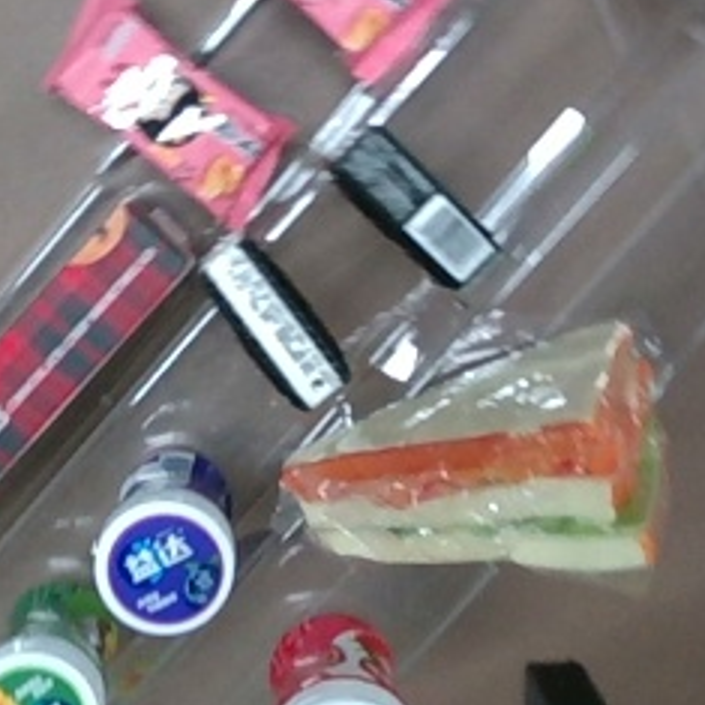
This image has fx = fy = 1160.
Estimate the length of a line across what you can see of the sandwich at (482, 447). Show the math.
Physical size ~ 13.3 cm
Edges: (307, 447), (661, 447)
Size in pixels = 661 - 307 = 354 px
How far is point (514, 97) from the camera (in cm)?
59.5
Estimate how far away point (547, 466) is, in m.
0.378
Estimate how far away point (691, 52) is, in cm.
59.3
